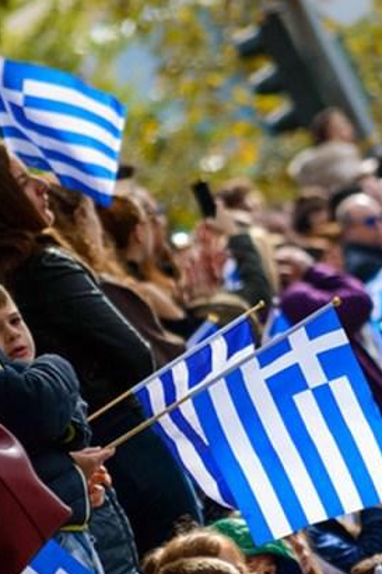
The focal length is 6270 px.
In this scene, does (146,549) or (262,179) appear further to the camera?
(262,179)

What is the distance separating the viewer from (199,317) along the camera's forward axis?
21.9 meters

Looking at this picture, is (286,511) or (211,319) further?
(211,319)

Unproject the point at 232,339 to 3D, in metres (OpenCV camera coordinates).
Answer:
(0.12, 0.16, 18.59)

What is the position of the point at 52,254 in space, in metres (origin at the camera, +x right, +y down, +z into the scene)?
(-0.38, -0.09, 17.26)

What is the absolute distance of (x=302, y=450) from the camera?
17010mm

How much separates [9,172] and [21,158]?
3.85 meters

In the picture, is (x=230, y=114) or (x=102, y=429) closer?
(x=102, y=429)

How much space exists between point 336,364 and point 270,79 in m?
28.2

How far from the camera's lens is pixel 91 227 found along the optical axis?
19773 millimetres

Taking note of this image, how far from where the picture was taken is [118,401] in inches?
616

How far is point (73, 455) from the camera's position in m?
15.3

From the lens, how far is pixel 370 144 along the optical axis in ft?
158

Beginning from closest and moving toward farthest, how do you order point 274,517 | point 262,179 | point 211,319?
1. point 274,517
2. point 211,319
3. point 262,179

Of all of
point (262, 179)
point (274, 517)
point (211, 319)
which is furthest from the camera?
point (262, 179)

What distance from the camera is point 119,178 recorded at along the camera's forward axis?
2607 cm

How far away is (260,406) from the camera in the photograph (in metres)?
17.0

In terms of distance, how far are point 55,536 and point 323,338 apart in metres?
2.41

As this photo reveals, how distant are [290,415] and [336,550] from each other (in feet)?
14.8

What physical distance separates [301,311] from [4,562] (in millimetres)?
9912

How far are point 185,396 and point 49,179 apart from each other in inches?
150

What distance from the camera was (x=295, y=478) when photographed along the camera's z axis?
16931 millimetres

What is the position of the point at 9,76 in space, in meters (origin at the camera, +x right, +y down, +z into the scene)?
(-0.61, -0.70, 20.89)
